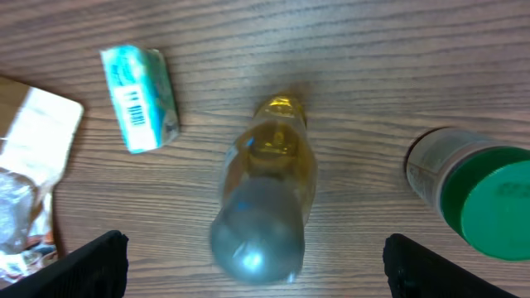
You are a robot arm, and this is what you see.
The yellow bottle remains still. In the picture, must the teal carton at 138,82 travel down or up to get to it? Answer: down
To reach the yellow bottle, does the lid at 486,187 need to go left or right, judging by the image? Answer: left
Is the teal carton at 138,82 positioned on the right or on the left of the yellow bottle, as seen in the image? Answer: left
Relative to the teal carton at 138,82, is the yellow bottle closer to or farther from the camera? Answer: closer
